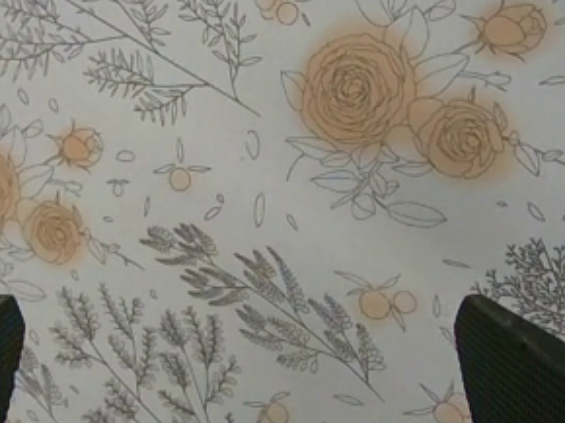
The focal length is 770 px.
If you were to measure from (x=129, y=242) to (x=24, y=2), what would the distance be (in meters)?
0.109

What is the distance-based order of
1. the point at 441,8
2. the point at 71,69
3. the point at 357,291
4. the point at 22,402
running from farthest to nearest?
the point at 22,402 > the point at 71,69 > the point at 357,291 > the point at 441,8

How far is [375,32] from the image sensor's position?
270mm

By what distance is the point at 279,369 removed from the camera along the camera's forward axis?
0.297m

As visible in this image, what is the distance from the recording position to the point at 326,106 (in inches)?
10.98

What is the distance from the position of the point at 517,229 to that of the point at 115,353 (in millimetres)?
168

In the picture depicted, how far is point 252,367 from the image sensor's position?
300mm

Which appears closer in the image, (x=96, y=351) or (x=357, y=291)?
(x=357, y=291)

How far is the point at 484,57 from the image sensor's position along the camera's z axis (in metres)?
0.260

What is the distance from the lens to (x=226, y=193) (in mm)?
295

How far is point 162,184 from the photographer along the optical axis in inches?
11.94

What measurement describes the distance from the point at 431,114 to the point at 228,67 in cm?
7.7

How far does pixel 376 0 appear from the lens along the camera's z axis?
0.883 ft

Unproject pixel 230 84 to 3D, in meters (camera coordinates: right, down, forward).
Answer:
(-0.020, -0.048, 0.289)

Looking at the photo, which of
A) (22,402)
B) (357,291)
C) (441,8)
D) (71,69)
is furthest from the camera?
(22,402)

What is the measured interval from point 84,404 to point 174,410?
0.141ft

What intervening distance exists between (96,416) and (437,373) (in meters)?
0.147

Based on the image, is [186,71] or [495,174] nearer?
[495,174]

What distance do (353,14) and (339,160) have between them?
0.052 metres

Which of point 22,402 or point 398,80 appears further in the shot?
point 22,402

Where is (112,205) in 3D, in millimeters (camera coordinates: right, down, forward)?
(-70, -2, 311)

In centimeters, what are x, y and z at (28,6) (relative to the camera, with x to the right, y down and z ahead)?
(-10.6, -8.5, 31.3)

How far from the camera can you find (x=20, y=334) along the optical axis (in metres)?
0.145
